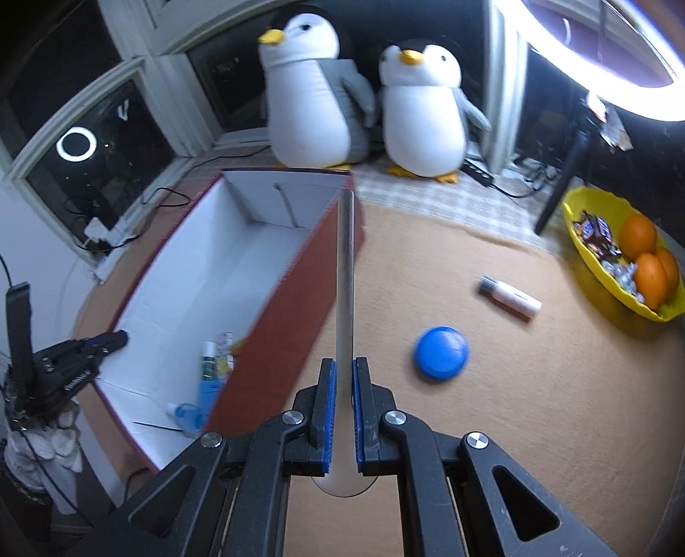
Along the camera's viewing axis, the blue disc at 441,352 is 9 inches out.
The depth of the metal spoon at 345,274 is 5 inches.
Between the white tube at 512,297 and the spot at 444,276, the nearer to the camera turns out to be the white tube at 512,297.
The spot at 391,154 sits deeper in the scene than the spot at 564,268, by 4 inches.
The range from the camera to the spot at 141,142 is 18 inches.
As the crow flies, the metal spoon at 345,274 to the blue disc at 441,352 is 5 inches.
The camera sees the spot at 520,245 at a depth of 11 inches.
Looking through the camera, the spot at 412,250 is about 12 inches away.
